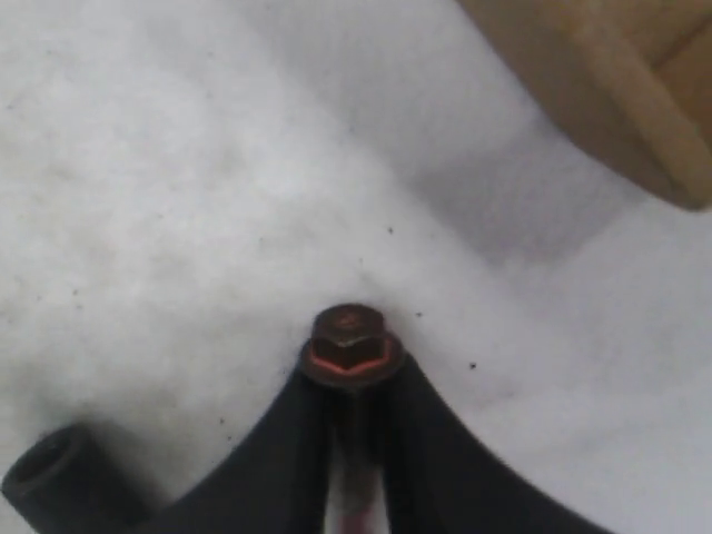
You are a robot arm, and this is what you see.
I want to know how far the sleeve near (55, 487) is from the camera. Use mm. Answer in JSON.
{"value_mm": 103}
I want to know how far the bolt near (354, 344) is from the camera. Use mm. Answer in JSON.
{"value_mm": 102}
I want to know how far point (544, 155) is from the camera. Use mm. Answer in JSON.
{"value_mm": 107}
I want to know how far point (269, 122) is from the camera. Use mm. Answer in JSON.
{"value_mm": 99}
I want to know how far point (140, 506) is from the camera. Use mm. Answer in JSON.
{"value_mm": 120}
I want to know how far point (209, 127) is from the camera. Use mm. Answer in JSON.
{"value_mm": 98}
